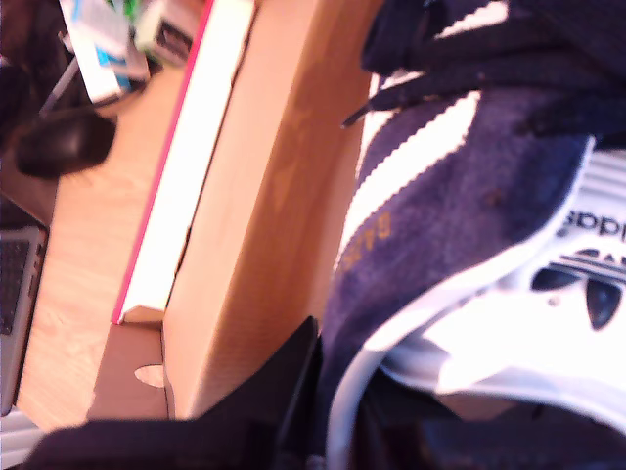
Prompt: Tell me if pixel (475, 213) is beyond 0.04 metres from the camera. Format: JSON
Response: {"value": true}

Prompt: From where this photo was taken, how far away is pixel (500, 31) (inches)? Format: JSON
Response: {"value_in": 3.1}

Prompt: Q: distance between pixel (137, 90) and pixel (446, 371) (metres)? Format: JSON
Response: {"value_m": 0.536}

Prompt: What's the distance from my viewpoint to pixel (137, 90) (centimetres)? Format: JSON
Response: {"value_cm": 52.4}

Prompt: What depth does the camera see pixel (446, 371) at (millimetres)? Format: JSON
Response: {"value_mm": 85}

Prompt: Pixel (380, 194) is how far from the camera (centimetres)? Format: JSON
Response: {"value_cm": 8.6}

